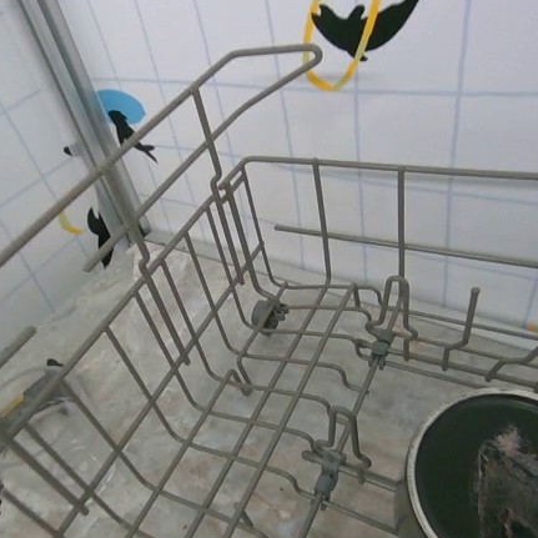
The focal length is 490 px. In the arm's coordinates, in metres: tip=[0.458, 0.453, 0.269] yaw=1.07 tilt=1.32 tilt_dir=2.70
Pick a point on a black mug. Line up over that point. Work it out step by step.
Black mug: pixel (445, 473)
Going straight down, the gripper lands: below the picture
Gap right in the picture ≈ 0.060 m
Gap up in the picture ≈ 0.051 m
Picture right, in the arm's axes = (cos(yaw), sin(yaw)) = (cos(1.07), sin(1.07)) = (0.480, 0.877)
Picture up, in the arm's axes = (-sin(yaw), cos(yaw)) = (-0.877, 0.480)
Move = gap right · picture right + gap up · picture up = 0.060 · (0.480, 0.877) + 0.051 · (-0.877, 0.480) = (-0.016, 0.077) m
Target = tip + move = (0.458, 0.453) + (-0.016, 0.077) = (0.442, 0.530) m
Distance to move = √((-0.016)² + 0.077²) = 0.079 m
Lined up to begin with (within 0.02 m)? 0.079 ≥ 0.02, so no
